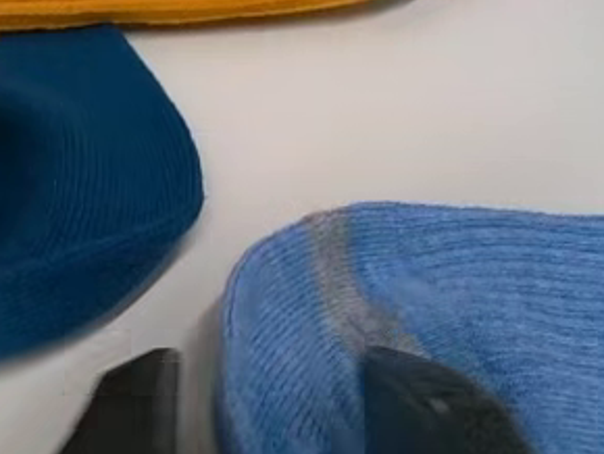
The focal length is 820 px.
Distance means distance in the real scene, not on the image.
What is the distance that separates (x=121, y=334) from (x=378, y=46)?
0.092 m

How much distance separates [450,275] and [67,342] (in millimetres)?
56

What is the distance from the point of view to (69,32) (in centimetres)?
15.6

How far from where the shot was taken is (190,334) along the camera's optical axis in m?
0.123

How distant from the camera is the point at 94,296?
0.115m

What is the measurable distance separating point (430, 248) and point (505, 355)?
19 millimetres

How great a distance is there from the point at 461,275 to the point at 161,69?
75mm

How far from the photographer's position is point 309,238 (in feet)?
0.392

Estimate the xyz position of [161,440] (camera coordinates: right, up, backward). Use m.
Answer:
(-0.013, -0.019, -0.072)

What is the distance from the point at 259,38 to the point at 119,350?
0.270 ft

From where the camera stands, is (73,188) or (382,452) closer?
(382,452)

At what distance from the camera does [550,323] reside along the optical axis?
11.9 centimetres

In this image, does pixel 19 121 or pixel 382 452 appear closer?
pixel 382 452

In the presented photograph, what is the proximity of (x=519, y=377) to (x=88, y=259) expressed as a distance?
61 millimetres

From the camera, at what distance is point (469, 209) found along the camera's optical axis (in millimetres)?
128

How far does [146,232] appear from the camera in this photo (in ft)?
0.395

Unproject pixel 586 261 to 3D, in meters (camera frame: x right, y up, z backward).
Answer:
(0.042, -0.005, -0.127)

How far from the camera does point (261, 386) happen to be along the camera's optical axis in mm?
100

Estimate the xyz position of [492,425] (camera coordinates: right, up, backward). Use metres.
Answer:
(0.017, -0.018, -0.076)

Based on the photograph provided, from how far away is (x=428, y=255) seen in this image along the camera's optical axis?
122mm
